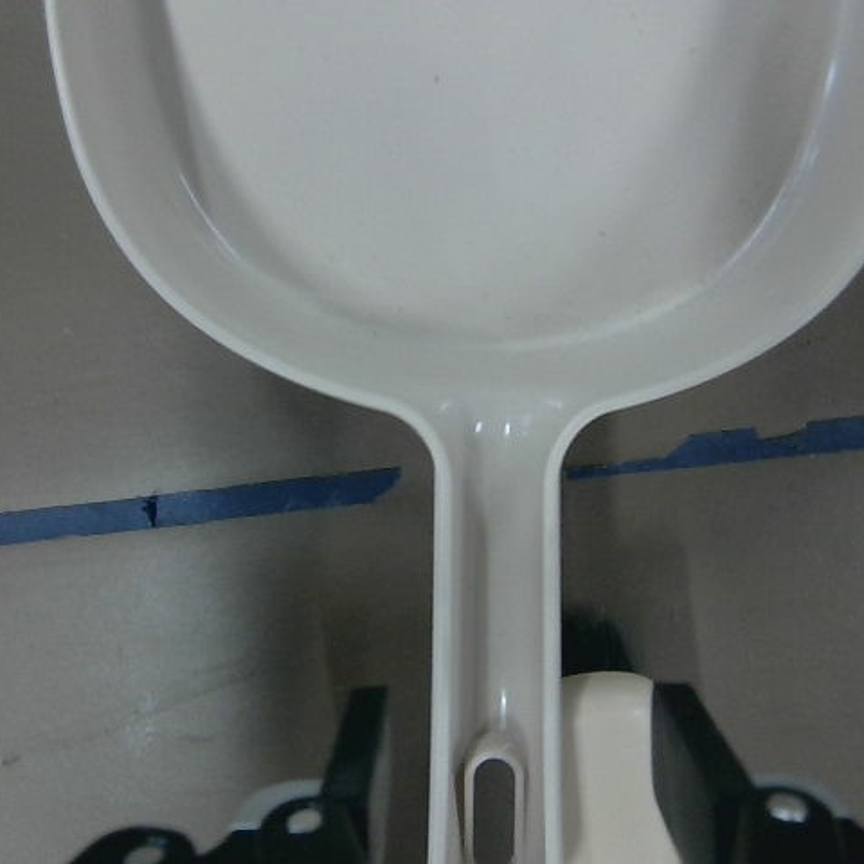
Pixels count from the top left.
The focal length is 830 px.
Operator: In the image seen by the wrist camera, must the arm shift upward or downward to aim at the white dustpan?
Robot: Up
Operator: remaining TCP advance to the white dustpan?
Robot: 9.2 cm
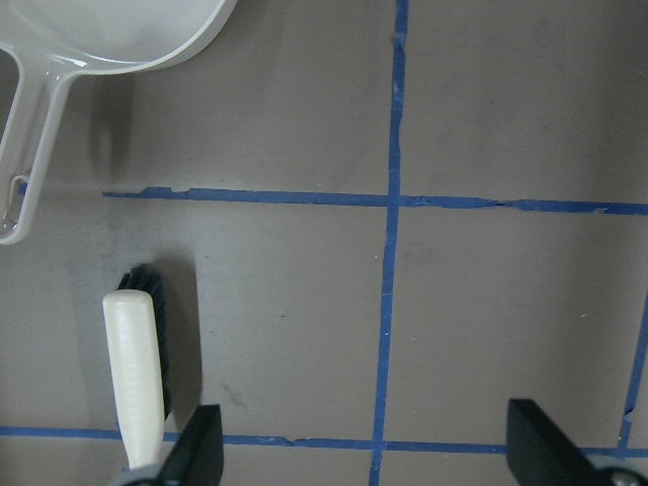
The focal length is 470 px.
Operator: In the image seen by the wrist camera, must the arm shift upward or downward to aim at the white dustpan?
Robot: Up
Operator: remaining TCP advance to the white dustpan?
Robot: 24.0 cm
